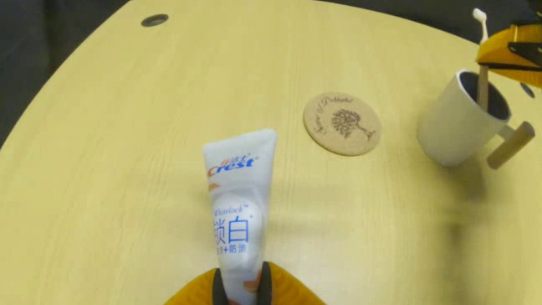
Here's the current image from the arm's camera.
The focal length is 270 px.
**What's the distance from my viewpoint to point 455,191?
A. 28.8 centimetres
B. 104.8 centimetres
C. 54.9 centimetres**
A.

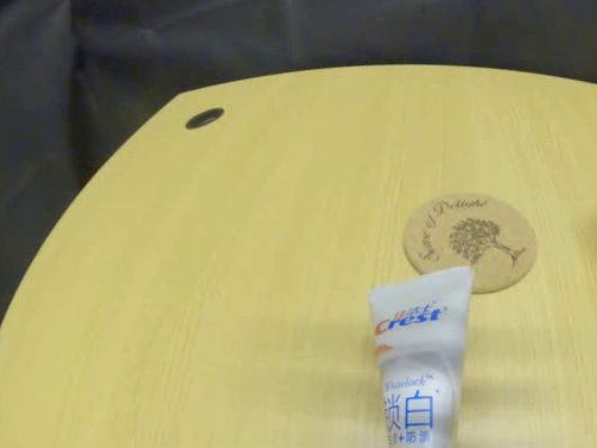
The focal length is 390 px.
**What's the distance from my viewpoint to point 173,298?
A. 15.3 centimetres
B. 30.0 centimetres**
B.

